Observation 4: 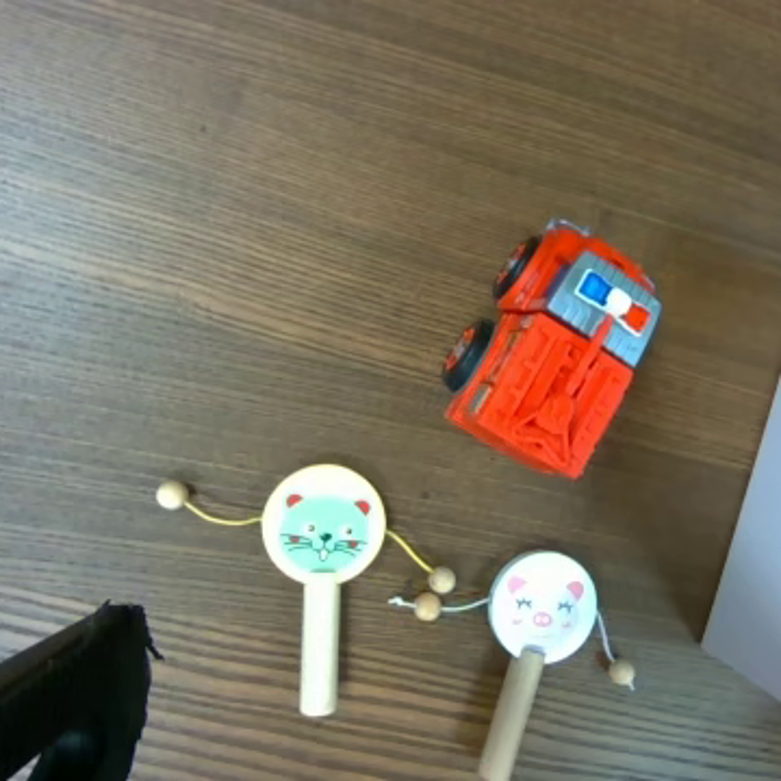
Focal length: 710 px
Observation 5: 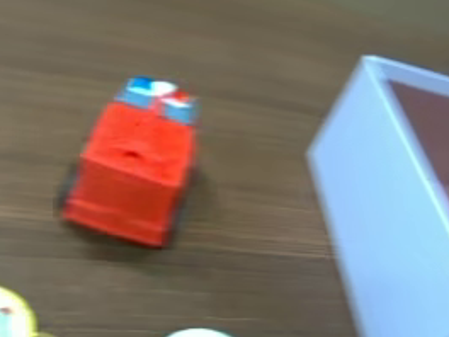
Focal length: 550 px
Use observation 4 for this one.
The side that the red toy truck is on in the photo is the right.
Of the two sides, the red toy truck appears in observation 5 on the left.
